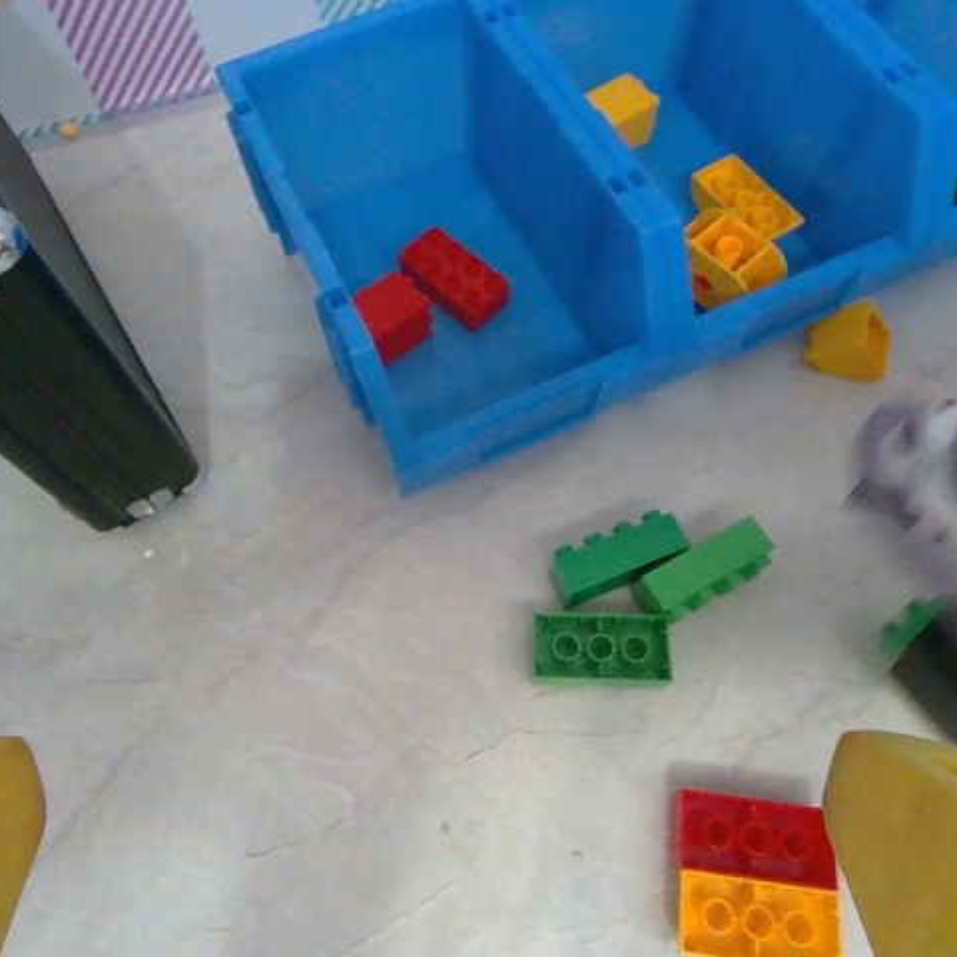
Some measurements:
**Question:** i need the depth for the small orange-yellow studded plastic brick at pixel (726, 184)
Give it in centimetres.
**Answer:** About 47.6 cm.

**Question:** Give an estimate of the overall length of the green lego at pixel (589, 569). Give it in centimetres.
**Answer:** Estimated 6.8 cm.

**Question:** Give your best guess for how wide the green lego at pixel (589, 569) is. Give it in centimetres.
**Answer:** 2.5 cm

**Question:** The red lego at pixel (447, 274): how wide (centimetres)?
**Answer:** Roughly 3.6 cm.

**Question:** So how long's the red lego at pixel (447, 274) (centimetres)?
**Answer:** Maybe 6.7 cm.

